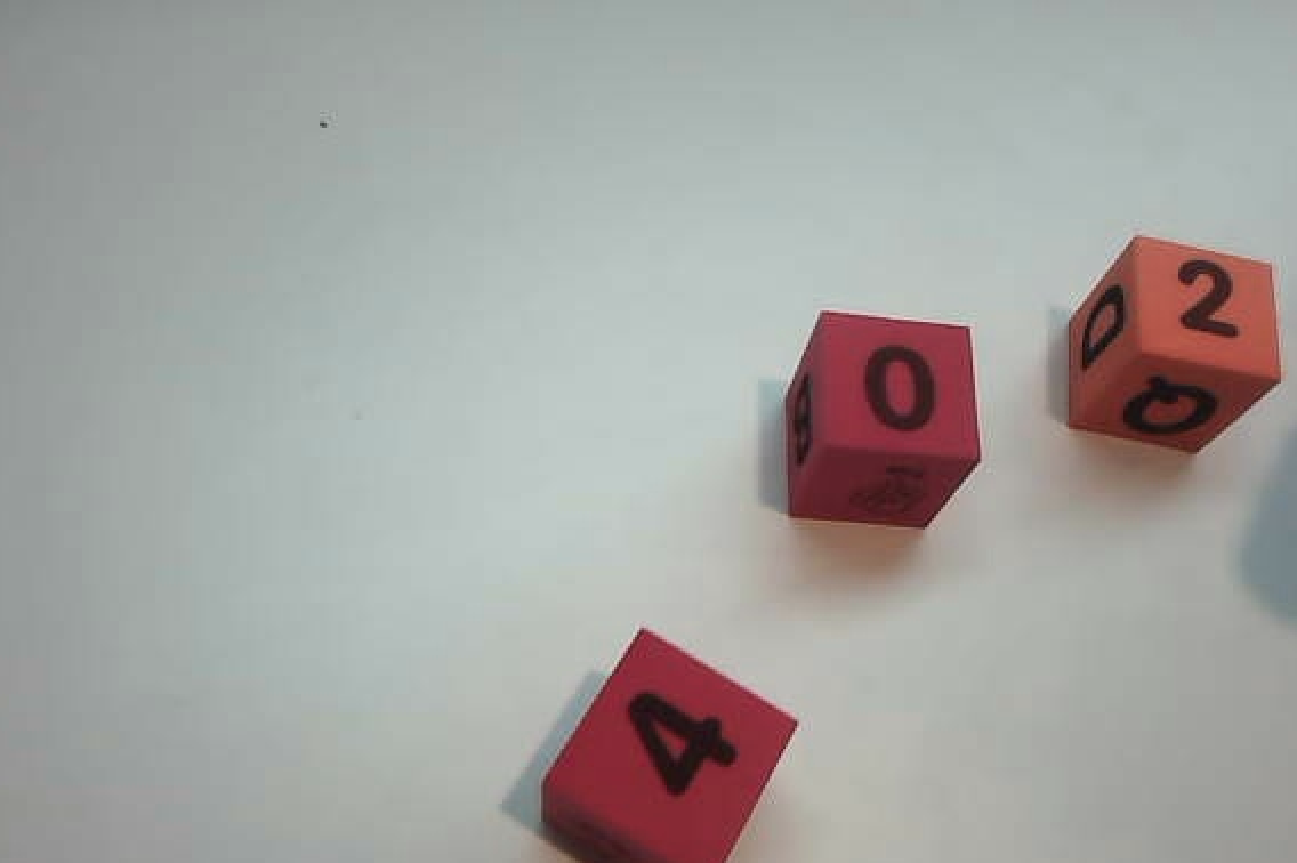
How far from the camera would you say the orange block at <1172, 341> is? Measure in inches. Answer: Roughly 13.8 inches.
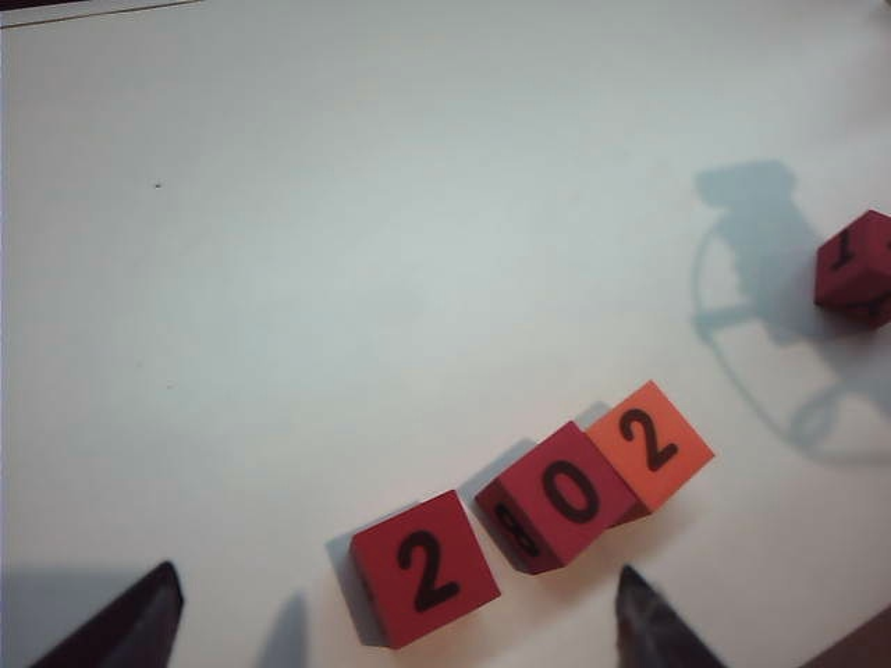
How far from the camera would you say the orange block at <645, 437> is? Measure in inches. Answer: Roughly 12.5 inches.
